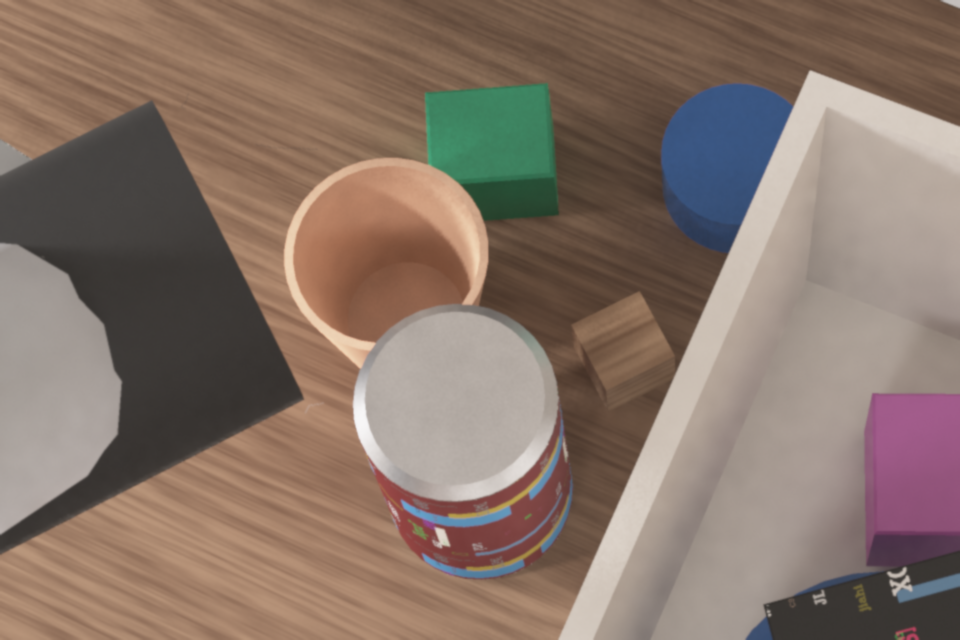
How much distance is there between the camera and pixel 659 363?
3.281ft

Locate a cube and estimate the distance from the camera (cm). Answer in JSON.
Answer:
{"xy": [623, 351], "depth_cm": 100.2}

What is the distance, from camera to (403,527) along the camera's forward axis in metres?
0.973

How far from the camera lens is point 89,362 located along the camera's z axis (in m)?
0.738

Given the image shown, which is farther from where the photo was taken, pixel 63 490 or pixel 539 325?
pixel 539 325

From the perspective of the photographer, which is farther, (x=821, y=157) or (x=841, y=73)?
(x=841, y=73)

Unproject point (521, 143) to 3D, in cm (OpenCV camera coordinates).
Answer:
(1.5, -6.3, 101.3)

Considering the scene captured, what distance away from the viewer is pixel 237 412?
0.773 meters

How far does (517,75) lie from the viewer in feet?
3.503

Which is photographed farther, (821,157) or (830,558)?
(830,558)

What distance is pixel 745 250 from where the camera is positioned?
86.0cm

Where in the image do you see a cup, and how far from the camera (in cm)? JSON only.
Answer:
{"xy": [383, 250], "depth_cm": 103.2}

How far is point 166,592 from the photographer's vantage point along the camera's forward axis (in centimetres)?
101.5

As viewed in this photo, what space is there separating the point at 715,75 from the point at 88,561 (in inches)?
11.61

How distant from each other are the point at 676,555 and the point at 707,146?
0.503ft

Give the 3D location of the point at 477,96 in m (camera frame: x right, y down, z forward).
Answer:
(-0.001, -0.081, 1.020)

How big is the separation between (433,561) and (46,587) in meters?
0.143

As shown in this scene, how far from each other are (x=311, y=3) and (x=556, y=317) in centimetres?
15.9

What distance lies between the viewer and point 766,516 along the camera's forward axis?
3.298ft
